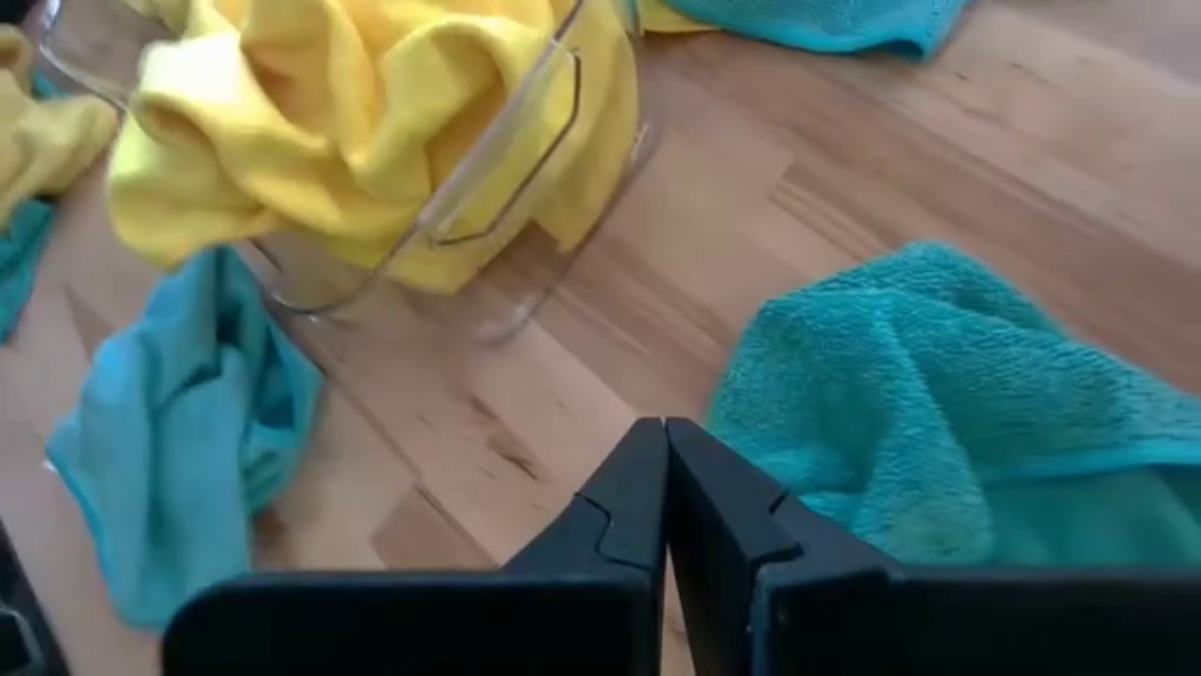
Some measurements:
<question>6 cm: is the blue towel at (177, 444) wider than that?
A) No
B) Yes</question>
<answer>B</answer>
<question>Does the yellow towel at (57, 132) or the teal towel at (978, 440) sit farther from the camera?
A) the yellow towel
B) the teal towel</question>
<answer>A</answer>
